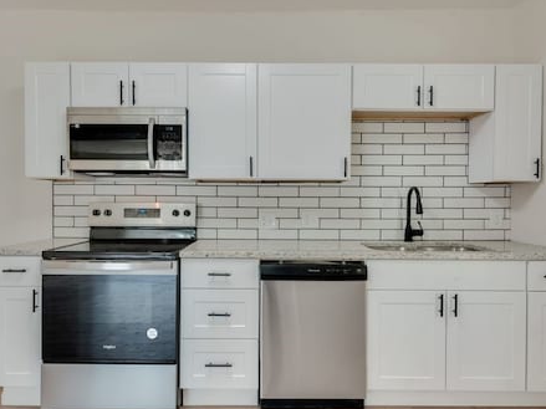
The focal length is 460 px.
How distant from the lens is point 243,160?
2970 mm

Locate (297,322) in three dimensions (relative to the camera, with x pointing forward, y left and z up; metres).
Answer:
(2.64, -0.14, -0.67)

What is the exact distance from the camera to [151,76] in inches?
116

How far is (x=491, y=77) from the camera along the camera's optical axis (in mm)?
2940

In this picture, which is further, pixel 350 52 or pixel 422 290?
pixel 350 52

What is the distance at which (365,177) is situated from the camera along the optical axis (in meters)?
3.34

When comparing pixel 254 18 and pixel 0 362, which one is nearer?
pixel 0 362

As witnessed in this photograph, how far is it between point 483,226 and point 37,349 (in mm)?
3041

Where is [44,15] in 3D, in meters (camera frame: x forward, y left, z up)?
(3.38, 1.68, 1.39)

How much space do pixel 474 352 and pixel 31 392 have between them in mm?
2617

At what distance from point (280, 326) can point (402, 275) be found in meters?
0.77

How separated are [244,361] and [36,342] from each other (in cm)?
122

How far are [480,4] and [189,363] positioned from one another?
3093 mm

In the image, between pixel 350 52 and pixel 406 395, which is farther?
pixel 350 52

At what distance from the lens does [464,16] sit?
3.33 meters

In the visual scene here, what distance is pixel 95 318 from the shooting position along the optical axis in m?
2.62

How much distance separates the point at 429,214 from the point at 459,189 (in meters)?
0.28

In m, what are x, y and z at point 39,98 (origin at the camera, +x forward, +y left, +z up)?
(2.96, 1.50, 0.68)

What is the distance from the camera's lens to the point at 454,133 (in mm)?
3318

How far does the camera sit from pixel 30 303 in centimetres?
269

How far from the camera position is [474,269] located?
2.67 meters
